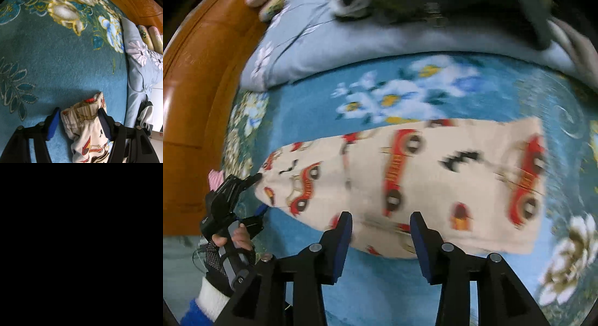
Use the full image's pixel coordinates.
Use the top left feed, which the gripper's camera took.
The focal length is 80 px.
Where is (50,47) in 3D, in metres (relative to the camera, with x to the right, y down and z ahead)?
(-0.045, -0.053, 0.103)

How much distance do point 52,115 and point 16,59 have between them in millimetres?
90

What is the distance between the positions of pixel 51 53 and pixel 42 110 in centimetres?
8.4

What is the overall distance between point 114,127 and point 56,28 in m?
0.166

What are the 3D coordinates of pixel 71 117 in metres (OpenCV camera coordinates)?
(-0.014, 0.051, 0.101)

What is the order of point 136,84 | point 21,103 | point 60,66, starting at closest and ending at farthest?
point 21,103 < point 60,66 < point 136,84

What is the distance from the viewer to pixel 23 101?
0.078 m

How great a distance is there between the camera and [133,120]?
248mm

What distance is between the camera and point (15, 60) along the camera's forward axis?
72 mm

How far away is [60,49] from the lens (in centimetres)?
11.2

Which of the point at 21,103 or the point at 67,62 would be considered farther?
the point at 67,62

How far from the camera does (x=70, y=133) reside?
0.101 metres

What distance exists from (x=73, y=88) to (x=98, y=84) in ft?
0.209

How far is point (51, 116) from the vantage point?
0.276 feet

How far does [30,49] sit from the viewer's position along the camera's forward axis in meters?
0.086

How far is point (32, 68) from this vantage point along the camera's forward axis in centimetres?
8.8

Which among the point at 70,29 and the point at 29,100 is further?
the point at 70,29

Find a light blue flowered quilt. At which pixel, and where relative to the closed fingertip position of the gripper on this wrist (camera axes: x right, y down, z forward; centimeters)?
(140, 65), offset (24.2, -11.2, 11.3)
